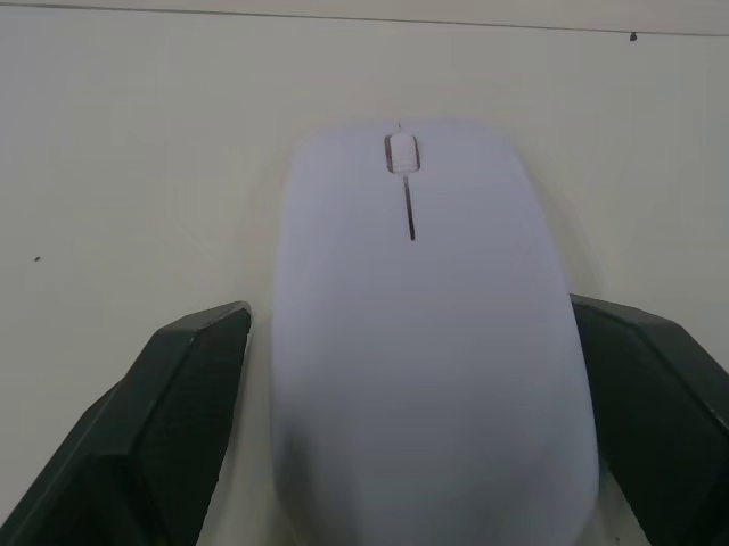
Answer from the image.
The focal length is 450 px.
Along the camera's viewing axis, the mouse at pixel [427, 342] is 7.8 cm out.
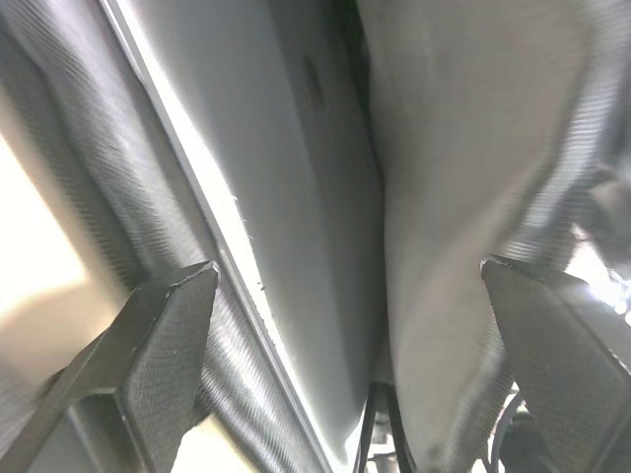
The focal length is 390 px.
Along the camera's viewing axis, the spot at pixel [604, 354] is 6.2 cm out.
